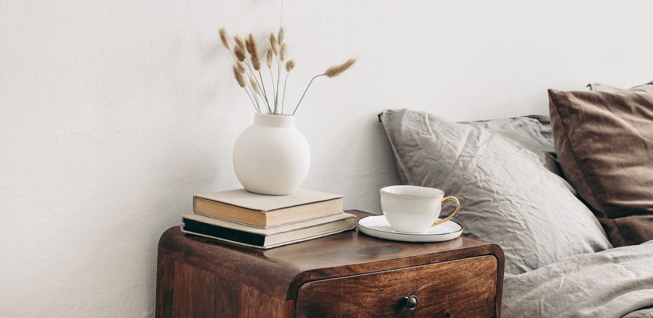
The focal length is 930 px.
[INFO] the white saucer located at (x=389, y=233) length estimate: 0.5 feet
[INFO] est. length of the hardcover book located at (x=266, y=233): 0.8 feet
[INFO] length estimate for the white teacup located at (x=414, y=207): 0.4 feet
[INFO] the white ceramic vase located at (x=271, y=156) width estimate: 0.4 feet
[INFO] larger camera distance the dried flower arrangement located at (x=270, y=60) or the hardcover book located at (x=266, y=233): the dried flower arrangement
